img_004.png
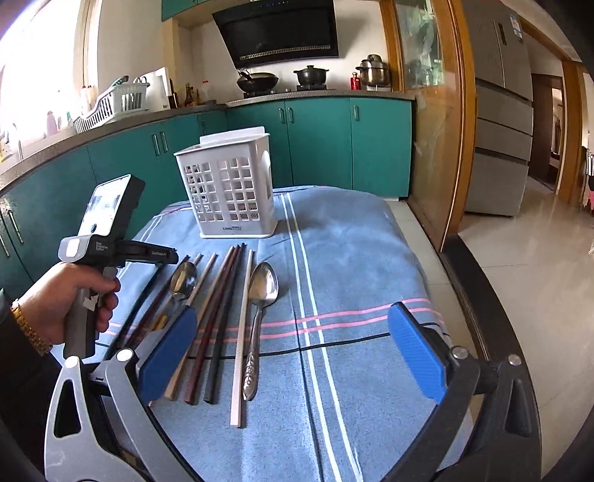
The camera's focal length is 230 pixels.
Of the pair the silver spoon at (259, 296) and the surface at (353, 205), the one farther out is the surface at (353, 205).
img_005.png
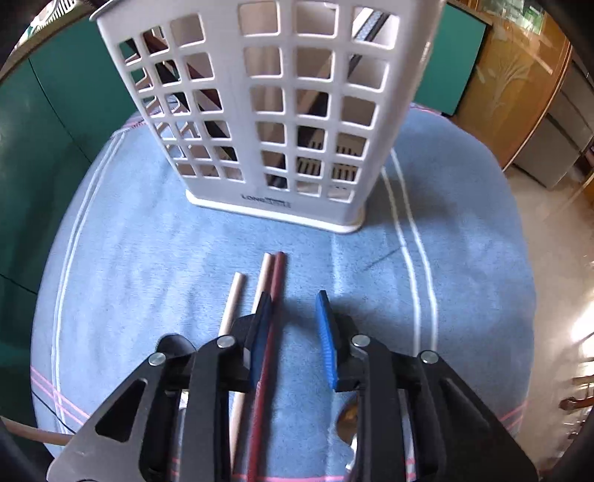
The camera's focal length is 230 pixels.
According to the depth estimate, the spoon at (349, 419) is 10 cm from the camera.
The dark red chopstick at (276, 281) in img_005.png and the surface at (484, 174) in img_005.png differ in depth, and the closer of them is the dark red chopstick at (276, 281) in img_005.png.
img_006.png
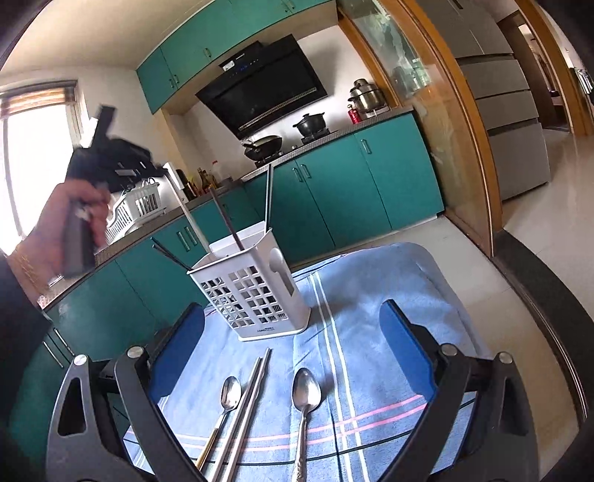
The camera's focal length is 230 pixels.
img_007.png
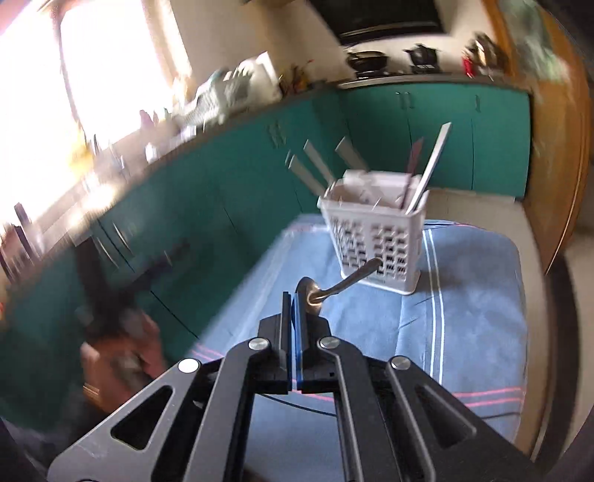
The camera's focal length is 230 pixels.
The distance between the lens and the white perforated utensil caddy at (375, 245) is 32 cm.
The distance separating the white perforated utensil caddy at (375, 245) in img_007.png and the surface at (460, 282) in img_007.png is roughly 17 cm.
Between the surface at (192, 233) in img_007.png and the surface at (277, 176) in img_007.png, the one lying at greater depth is the surface at (277, 176) in img_007.png.
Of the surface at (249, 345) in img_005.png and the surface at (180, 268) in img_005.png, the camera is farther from the surface at (180, 268) in img_005.png.
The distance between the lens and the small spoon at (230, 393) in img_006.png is 25 cm.
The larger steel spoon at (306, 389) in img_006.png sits 22 cm from the camera.
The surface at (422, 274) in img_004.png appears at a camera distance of 28 cm.
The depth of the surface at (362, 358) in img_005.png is 7 cm.
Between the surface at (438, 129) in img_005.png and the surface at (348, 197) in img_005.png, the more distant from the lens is the surface at (438, 129) in img_005.png.
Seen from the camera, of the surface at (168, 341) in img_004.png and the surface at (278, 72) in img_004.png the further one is the surface at (278, 72) in img_004.png.
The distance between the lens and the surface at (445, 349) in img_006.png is 6 cm.
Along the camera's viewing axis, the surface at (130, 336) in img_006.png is 57 cm out.
